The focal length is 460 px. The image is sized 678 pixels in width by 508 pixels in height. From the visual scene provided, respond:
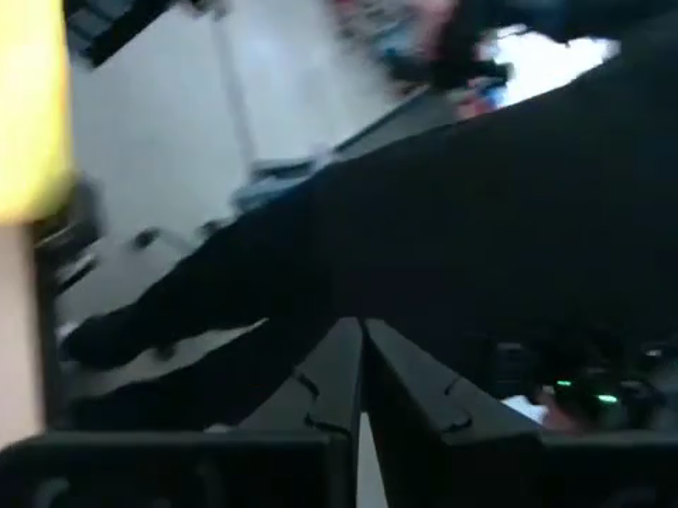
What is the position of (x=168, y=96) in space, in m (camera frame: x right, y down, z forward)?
(-0.740, -0.683, 1.953)

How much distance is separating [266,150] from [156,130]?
0.797m

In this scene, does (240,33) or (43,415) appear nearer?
(43,415)

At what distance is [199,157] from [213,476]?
208.8 centimetres

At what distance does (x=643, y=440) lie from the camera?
0.036 metres

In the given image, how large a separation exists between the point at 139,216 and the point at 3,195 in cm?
135.8

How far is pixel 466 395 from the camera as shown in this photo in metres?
0.068

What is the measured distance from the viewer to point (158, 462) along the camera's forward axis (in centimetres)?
3.4

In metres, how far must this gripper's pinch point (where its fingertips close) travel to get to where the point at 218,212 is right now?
1.921

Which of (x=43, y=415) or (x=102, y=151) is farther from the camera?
(x=102, y=151)

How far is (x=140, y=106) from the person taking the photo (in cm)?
177.1

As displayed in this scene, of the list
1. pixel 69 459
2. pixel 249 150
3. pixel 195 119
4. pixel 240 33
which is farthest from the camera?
pixel 240 33

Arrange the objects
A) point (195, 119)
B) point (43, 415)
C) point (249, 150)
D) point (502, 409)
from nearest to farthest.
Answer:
point (502, 409) < point (43, 415) < point (195, 119) < point (249, 150)

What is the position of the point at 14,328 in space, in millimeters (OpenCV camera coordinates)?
(-216, 49, 292)

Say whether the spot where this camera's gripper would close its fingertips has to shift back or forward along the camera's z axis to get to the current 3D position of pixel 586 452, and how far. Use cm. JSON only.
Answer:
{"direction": "back", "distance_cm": 7.4}

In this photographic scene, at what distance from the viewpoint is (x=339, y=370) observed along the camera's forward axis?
0.252 ft

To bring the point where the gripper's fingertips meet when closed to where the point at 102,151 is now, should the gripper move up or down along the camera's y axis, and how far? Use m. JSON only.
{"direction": "up", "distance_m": 0.369}

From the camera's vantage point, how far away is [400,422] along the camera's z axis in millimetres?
74

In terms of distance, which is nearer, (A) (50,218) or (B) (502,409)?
(B) (502,409)

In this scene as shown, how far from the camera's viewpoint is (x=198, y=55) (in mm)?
2284

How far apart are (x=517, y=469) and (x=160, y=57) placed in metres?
2.305

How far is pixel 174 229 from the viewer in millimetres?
1685

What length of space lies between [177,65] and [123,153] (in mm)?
713

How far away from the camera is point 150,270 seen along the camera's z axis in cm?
151.1

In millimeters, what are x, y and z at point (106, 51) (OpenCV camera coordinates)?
(-354, -309, 680)

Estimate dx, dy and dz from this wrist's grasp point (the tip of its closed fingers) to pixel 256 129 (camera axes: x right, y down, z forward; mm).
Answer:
(-465, -711, 2406)

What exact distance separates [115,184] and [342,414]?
1.665m
